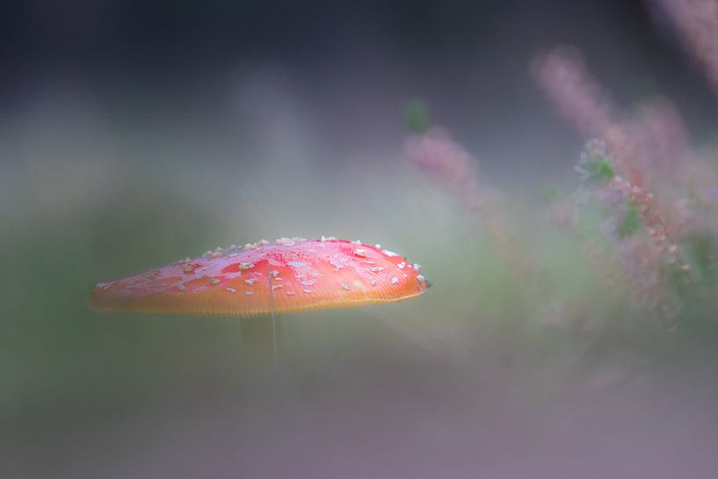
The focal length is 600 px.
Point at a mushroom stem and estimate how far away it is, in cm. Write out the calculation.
Position in the image: (263, 344)
Opposite edges: (261, 374), (264, 315)
Size in the image = √((264 − 261)² + (374 − 315)²) = 59 px
Actual size ≈ 2.2 cm
Distance from the camera = focal length × actual size ÷ size in the image = 600 × 2.2 ÷ 59 = 22.4 cm
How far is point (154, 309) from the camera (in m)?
0.20
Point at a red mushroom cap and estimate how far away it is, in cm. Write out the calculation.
Position in the image: (266, 281)
Opposite edges: (92, 292), (417, 268)
Size in the image = √((417 − 92)² + (292 − 268)²) = 326 px
Actual size ≈ 11.3 cm
Distance from the camera = focal length × actual size ÷ size in the image = 600 × 11.3 ÷ 326 = 20.8 cm
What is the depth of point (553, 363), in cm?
21.3
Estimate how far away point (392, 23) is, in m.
0.23
